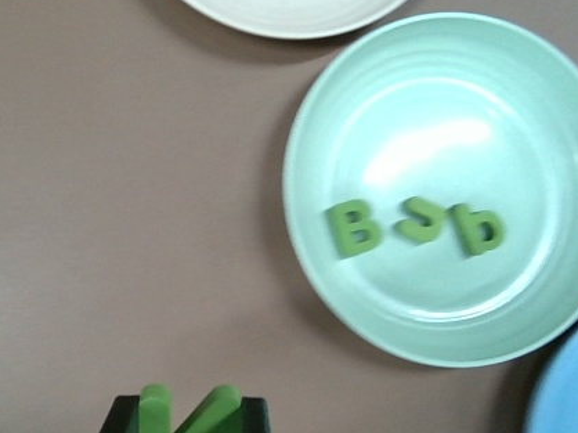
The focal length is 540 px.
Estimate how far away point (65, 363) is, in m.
0.30
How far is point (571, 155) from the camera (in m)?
0.32
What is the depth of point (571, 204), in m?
0.32
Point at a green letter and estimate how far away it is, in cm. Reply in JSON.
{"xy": [358, 234], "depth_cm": 31.2}
